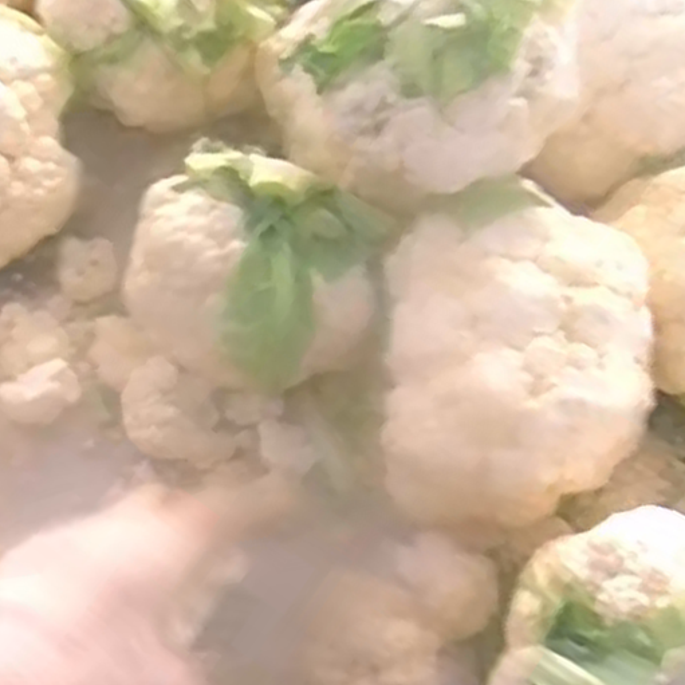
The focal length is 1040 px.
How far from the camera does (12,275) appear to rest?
2.026ft

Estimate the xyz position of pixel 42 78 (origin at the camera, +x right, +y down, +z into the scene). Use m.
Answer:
(-0.160, -0.141, 0.558)

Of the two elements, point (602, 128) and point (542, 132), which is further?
point (602, 128)

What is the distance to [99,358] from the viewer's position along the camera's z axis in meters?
0.58

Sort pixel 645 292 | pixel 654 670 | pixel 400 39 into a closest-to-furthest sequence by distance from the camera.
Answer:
1. pixel 654 670
2. pixel 400 39
3. pixel 645 292

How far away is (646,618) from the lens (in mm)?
426

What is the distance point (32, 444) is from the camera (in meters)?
0.56

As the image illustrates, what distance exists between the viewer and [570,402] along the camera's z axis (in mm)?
476

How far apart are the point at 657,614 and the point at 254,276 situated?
0.23 metres

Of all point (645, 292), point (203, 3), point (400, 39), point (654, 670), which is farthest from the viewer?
point (203, 3)

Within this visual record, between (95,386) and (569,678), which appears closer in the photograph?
(569,678)

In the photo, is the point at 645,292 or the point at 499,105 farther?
the point at 645,292

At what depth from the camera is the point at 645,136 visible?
60.3 centimetres

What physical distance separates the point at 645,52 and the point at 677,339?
174 mm

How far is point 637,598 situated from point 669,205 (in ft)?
0.73

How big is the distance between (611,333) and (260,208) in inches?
6.86

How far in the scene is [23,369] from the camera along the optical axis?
0.56 metres

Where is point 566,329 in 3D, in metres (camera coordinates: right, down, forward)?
(0.101, -0.006, 0.480)

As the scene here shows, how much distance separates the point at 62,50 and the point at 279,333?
0.21 metres

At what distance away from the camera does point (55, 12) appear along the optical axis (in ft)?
1.89

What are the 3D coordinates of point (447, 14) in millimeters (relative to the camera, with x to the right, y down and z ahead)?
(44, -140, 457)

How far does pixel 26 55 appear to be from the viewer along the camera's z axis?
1.826ft

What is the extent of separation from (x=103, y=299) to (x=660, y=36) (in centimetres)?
34.6
